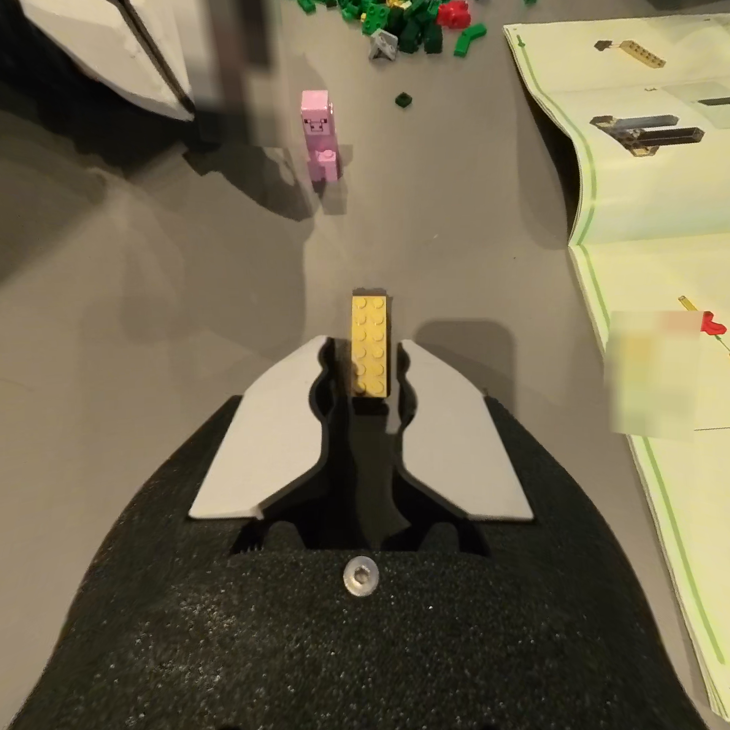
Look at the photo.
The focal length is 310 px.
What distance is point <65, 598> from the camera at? Around 12.4 cm
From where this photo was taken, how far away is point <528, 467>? Around 7.2 cm
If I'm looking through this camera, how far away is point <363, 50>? Around 21.5 cm
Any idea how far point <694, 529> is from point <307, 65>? Around 33.6 cm
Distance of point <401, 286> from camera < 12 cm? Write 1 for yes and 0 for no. 0
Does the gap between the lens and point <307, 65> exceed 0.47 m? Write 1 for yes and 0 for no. 0
